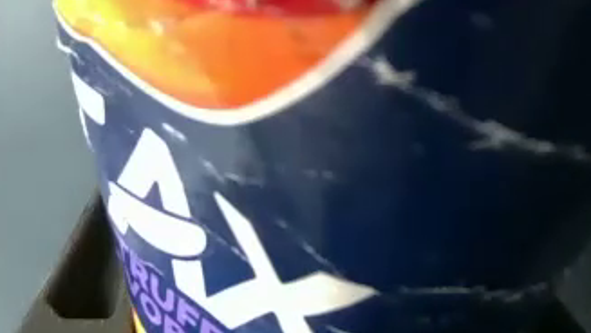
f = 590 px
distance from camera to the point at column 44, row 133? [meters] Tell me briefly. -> Maybe 0.269 m.
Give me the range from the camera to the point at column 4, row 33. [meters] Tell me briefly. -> It's roughly 0.313 m from the lens.
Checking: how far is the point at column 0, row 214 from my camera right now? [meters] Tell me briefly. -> Estimated at 0.239 m.
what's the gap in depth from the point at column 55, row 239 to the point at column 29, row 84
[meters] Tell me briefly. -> Estimated 0.057 m.
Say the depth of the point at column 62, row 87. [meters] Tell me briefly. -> That's 0.289 m.
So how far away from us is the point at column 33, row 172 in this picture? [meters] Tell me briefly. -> Roughly 0.254 m.
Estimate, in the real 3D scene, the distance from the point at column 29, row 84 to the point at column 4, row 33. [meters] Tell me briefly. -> ~0.048 m
